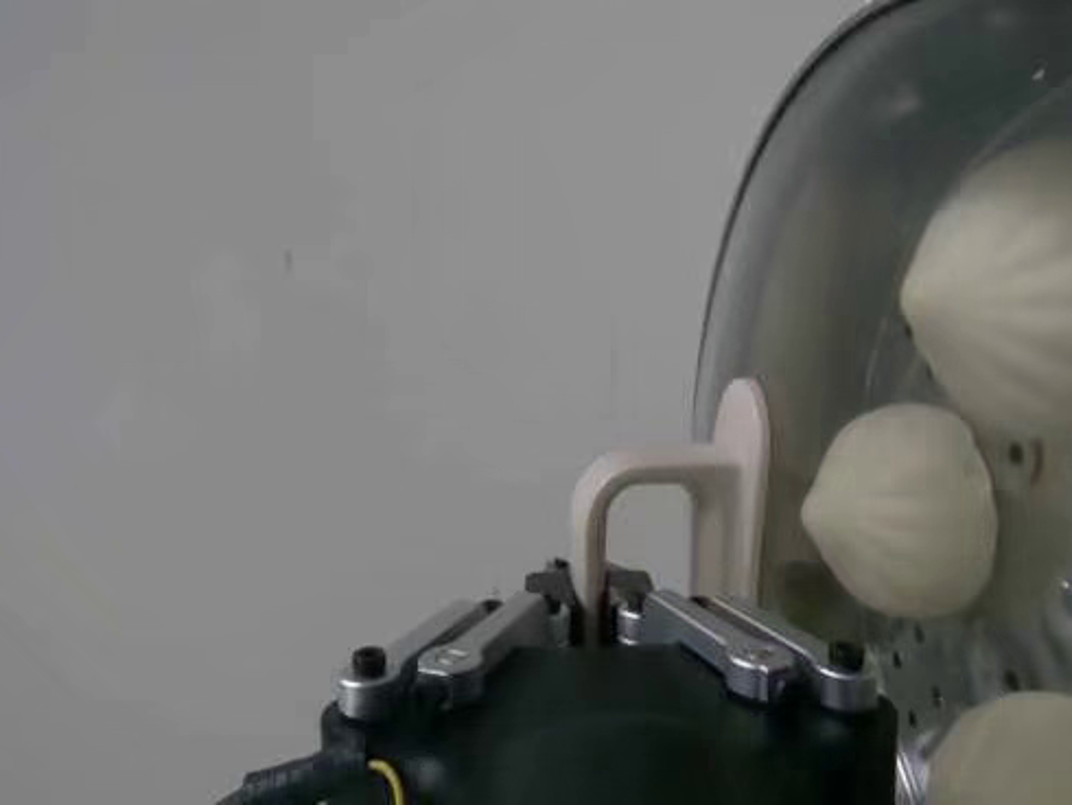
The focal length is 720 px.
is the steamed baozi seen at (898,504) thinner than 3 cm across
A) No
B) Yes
A) No
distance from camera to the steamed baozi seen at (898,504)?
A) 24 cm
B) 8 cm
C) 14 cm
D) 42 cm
A) 24 cm
